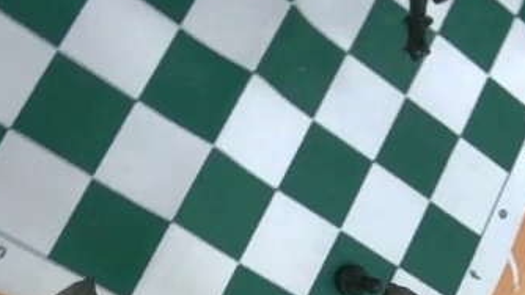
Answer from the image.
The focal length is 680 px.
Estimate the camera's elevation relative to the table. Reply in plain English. The camera is 280 mm above the table.
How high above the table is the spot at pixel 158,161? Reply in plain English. Relative to the table, the height of the spot at pixel 158,161 is 0 mm.
